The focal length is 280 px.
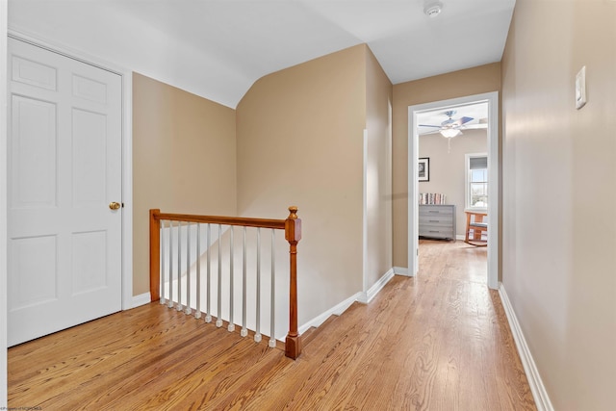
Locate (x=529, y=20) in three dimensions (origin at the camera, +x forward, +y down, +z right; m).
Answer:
(1.65, -1.08, 1.30)

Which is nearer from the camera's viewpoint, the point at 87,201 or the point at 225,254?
the point at 87,201

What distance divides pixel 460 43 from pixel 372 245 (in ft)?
6.80

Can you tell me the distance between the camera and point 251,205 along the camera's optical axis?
3471mm

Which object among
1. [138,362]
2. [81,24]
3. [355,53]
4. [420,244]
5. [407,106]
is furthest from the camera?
[420,244]

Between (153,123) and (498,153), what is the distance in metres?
3.43

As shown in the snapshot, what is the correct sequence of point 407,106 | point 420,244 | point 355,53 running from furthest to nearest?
point 420,244 → point 407,106 → point 355,53

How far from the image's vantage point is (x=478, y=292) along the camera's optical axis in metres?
2.87

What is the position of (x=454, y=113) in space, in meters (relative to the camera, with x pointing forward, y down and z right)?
(4.58, -1.51, 2.39)

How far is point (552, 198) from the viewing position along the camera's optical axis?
48.1 inches

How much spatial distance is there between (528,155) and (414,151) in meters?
1.79

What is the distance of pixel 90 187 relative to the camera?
2.23 m

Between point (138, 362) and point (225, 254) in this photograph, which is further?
point (225, 254)

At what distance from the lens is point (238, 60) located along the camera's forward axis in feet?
9.74

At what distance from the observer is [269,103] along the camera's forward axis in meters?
3.29

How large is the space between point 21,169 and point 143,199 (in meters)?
0.83

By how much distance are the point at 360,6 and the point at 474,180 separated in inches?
207

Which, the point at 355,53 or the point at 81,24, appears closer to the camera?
the point at 81,24

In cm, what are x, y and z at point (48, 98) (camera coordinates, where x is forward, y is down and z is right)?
(199, -76, -184)

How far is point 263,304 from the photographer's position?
3502 millimetres

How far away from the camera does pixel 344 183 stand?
8.99 feet

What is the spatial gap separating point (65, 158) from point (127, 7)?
1.22 metres

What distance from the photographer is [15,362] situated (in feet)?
5.49
